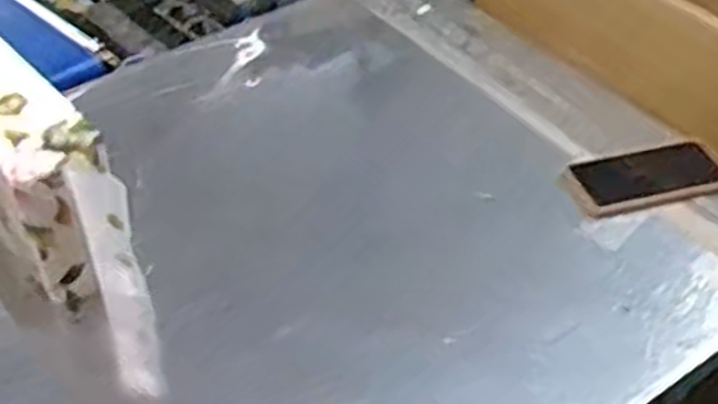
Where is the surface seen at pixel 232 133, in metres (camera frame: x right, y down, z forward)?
(-0.140, -0.076, 1.003)

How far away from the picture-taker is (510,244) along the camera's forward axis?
907 mm

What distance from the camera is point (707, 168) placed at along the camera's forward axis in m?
0.972

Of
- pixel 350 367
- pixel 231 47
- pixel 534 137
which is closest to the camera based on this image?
pixel 350 367

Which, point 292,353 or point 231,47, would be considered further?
point 231,47

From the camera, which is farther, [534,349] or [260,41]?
[260,41]

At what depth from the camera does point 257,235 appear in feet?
2.994

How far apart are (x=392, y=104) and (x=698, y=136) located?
0.332m

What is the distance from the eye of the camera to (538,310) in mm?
848

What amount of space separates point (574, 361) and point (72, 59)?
73.3 centimetres

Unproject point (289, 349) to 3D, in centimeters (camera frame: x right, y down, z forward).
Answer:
(-6.2, 13.2, 80.6)

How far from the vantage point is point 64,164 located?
755mm

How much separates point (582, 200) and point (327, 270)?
28.3cm

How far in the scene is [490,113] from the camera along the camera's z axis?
1.031 m

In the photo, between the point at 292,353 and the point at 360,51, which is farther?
the point at 360,51

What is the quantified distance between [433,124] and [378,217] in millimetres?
153

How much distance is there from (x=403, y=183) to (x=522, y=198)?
0.406 ft

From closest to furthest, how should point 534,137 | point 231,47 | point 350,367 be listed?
point 350,367, point 534,137, point 231,47

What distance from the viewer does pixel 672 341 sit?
2.664 feet

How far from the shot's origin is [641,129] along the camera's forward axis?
1010 mm

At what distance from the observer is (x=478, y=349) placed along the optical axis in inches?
31.80

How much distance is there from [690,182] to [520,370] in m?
0.314

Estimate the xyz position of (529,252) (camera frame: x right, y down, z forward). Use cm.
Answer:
(16.7, 5.0, 90.2)
